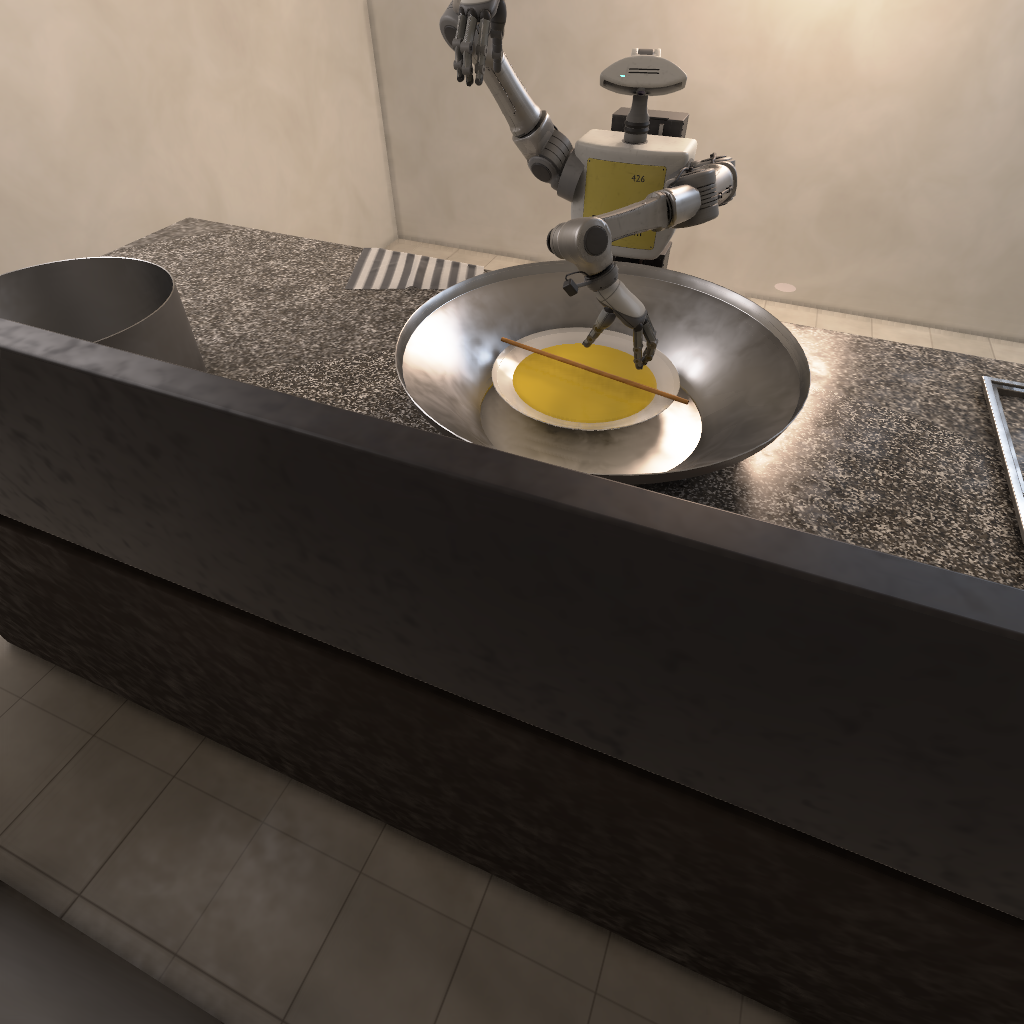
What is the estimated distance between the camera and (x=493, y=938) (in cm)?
135.8

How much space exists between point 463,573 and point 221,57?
322.0 cm

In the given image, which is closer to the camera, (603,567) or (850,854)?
(603,567)

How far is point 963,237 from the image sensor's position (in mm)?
3055

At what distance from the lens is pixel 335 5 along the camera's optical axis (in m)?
3.194

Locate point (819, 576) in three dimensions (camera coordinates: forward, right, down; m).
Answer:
(0.427, 0.223, 0.047)

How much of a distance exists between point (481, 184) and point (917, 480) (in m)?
3.560

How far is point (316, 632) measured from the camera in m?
0.844

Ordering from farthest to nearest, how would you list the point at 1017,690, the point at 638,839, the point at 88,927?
the point at 88,927 → the point at 638,839 → the point at 1017,690

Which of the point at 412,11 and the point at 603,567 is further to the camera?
the point at 412,11

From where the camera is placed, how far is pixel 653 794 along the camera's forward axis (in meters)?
0.789

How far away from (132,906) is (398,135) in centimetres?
417.6

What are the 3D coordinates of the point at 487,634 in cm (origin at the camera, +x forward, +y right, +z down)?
(65.9, -2.7, 13.7)

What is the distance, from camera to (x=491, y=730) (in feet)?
2.816

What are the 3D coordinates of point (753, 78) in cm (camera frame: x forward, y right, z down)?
(296.1, 121.3, -217.7)

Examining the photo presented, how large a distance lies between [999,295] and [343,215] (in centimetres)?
378.2

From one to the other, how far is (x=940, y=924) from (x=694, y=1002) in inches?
31.57

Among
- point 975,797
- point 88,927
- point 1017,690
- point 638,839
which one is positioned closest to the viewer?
point 1017,690

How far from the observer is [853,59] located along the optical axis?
2.775m

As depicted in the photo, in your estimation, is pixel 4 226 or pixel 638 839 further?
pixel 4 226

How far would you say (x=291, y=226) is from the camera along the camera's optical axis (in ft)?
10.943

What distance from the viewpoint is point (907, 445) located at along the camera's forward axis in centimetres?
118.3

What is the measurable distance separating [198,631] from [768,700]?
3.194 ft
